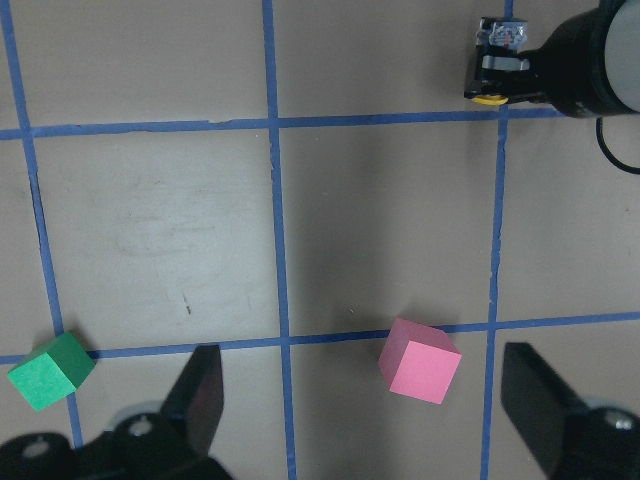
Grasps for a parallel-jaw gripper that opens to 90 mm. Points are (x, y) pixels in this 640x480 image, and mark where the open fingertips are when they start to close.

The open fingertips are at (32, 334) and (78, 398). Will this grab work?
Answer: Yes

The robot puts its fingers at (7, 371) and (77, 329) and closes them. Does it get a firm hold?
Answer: Yes

